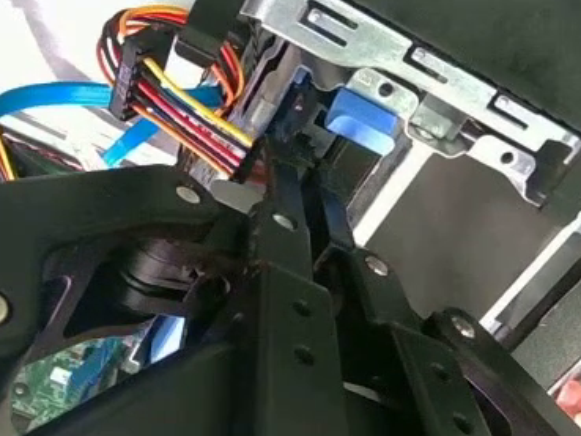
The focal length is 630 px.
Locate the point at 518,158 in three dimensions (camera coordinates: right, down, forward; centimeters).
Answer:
(5.6, -1.5, 15.7)

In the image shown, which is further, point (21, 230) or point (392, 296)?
point (392, 296)

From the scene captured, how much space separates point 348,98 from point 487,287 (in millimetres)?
73

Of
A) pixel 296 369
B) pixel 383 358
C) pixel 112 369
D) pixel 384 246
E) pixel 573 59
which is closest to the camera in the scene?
pixel 296 369

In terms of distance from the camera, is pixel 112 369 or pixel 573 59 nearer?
pixel 573 59

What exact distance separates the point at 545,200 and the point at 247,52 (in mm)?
106

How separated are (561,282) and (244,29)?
0.12 metres

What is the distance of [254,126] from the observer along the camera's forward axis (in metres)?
0.16

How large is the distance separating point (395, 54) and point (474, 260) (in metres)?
0.10

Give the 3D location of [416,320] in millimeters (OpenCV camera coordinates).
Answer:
(23, 19, 116)

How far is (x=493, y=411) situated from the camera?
0.11 m

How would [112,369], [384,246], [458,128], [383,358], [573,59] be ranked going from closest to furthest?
[383,358], [573,59], [458,128], [384,246], [112,369]

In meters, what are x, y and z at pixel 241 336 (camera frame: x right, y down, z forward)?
(-0.007, 0.016, 0.086)

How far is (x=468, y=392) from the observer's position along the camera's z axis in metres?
0.09

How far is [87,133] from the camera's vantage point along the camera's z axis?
0.31 metres

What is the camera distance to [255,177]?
15.3 cm

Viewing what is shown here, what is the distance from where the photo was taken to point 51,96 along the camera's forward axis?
171 millimetres

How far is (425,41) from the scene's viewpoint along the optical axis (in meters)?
0.13

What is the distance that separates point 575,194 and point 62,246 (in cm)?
11.9

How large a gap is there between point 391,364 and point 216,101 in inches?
5.09

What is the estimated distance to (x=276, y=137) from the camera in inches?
6.29

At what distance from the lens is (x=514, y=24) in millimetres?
126

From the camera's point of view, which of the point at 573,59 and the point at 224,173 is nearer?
the point at 573,59
